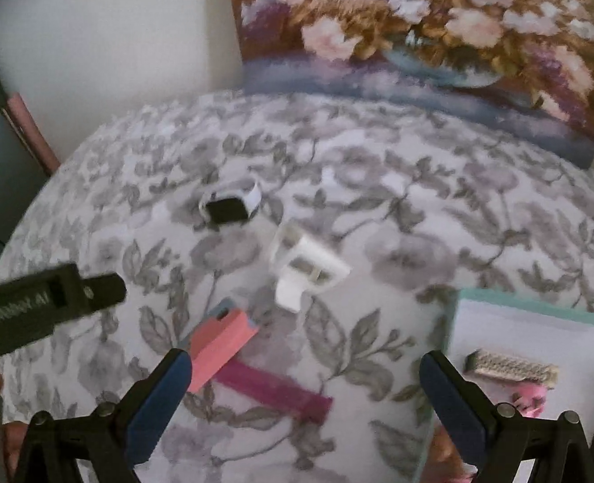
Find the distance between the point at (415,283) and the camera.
19.1 centimeters
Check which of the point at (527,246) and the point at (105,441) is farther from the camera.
the point at (527,246)
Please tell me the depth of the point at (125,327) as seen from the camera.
20.7 centimeters
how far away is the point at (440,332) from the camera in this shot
16.6 centimeters
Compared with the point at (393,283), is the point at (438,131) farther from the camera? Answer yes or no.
yes
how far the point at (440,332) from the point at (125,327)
26.4 centimeters
